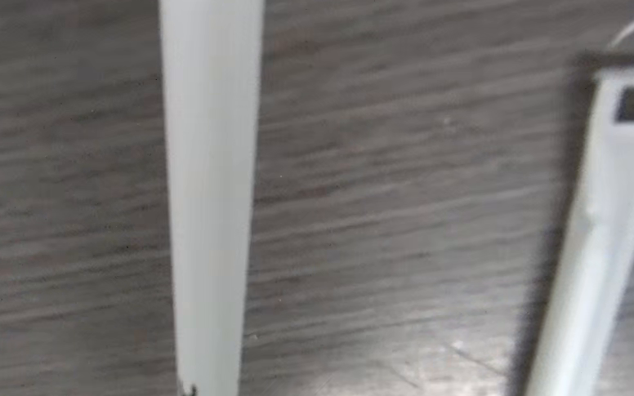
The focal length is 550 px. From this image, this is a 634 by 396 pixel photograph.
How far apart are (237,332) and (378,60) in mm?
45

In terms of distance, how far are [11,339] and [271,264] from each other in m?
0.05

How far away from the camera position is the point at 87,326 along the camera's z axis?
90 mm

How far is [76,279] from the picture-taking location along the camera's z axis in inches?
3.46

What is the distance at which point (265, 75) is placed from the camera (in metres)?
0.09

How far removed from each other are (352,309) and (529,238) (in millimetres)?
29

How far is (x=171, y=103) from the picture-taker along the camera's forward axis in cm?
8.2

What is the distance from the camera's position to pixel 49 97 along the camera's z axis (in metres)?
0.08

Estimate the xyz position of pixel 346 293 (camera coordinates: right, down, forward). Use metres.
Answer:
(0.004, 0.015, 0.094)

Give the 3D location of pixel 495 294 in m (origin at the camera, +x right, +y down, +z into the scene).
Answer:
(0.028, 0.015, 0.096)

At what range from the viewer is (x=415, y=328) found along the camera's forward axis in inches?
3.78

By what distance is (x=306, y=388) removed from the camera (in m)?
0.10

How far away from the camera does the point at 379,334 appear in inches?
3.77

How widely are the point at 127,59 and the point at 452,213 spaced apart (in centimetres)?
5.5

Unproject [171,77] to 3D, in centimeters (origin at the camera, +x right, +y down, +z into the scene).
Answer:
(-2.1, -1.6, 8.0)

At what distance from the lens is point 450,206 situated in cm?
9.3
